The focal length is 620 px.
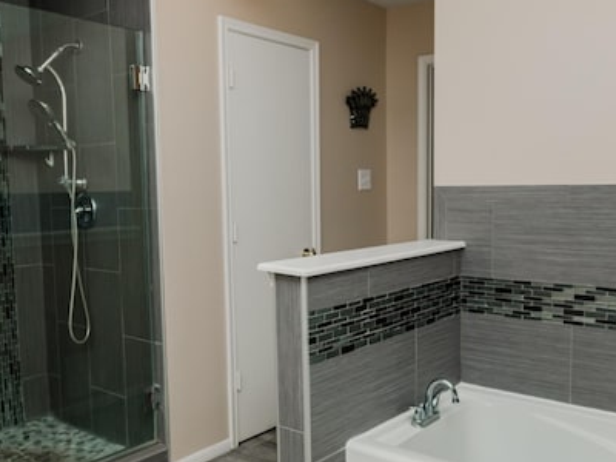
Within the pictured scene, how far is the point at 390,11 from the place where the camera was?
4.11 metres

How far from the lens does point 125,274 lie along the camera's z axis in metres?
2.80

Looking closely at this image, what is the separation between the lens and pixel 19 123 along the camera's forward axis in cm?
262

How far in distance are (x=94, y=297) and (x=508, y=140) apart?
6.35ft

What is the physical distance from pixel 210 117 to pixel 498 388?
177 cm

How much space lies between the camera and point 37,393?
287 centimetres

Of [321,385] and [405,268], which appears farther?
[405,268]

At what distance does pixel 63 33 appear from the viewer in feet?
8.74

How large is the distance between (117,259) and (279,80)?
4.21ft

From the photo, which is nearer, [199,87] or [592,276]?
[592,276]

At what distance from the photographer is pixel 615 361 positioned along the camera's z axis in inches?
86.4

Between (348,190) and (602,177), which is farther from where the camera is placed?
(348,190)

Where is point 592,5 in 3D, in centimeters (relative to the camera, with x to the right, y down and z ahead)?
(100, -79, 218)

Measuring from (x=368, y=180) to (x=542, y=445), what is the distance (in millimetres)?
2156

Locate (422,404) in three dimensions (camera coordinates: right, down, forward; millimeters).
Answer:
(406, 612, 2171)

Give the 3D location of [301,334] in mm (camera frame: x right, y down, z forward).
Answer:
(-20, 305, 1809)

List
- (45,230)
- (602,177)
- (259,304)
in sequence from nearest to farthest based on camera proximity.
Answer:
(602,177)
(45,230)
(259,304)

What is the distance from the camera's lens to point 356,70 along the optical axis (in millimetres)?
3867

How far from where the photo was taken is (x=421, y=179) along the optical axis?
4017mm

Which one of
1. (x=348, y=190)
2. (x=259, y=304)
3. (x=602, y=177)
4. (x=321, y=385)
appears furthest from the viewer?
(x=348, y=190)

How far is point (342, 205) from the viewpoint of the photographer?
3799mm

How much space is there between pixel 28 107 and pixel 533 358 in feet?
7.62

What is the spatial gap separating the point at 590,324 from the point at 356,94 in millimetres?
2106
